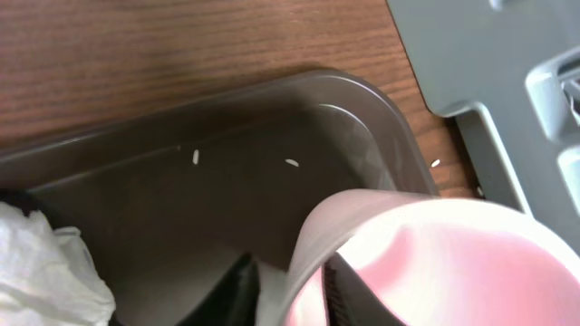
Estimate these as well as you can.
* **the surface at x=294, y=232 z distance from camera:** 0.146 m
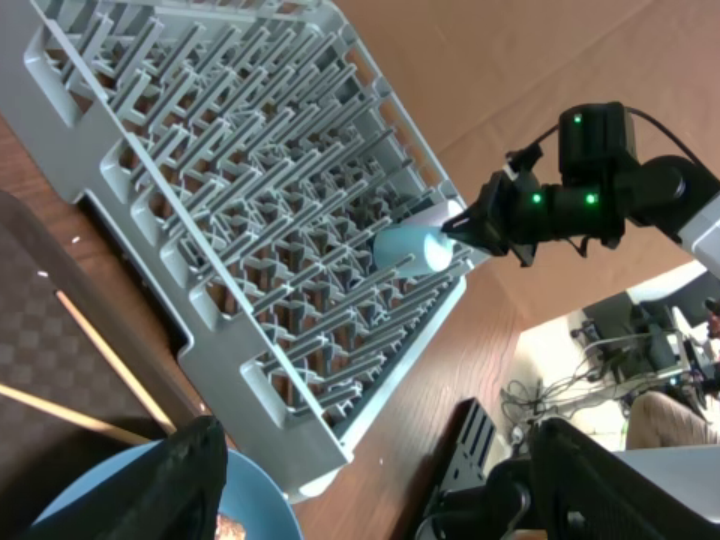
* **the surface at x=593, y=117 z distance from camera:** 0.455 m
